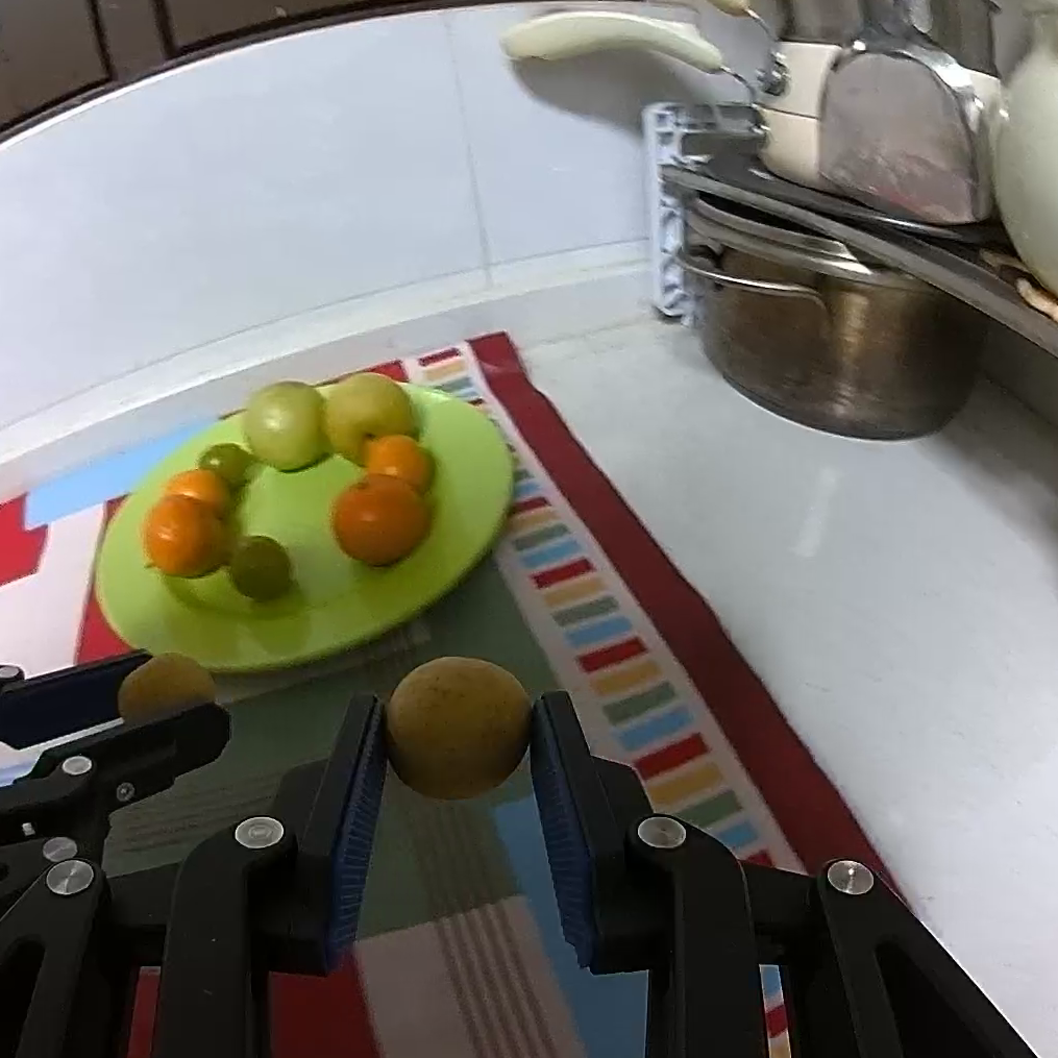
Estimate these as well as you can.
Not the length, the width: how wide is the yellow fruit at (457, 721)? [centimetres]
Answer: around 2.5 centimetres
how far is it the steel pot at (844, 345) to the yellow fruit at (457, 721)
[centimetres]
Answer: around 30.2 centimetres
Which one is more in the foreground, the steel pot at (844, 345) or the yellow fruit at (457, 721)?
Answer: the yellow fruit
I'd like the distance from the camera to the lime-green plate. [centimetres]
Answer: around 26.9 centimetres
